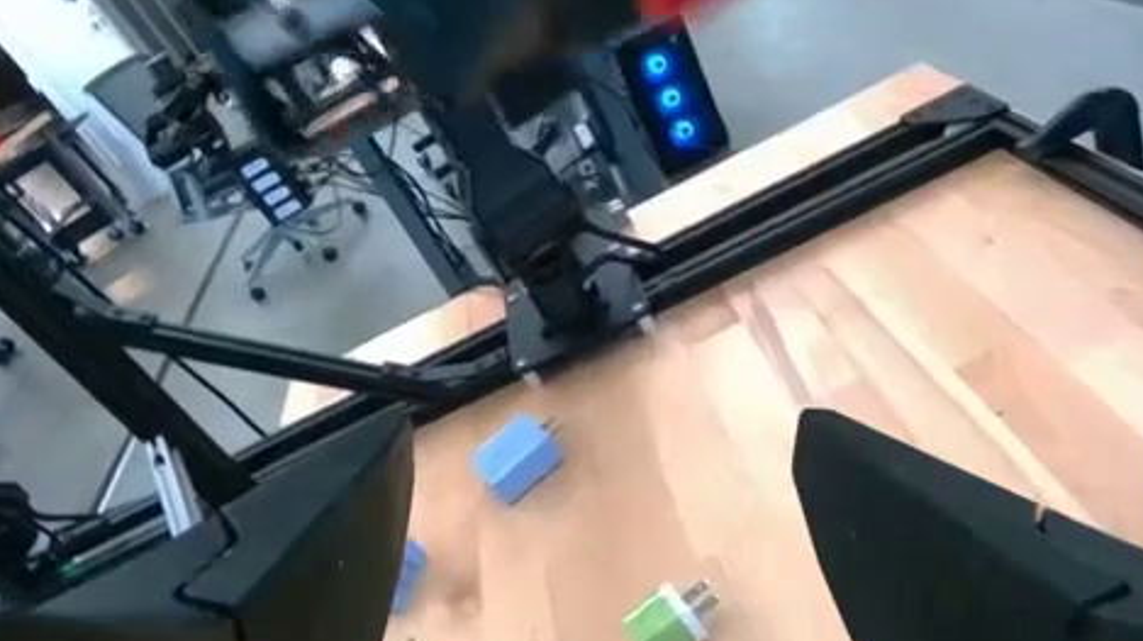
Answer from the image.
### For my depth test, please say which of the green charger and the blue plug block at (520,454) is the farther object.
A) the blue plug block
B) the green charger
A

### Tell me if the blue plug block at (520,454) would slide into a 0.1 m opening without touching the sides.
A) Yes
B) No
A

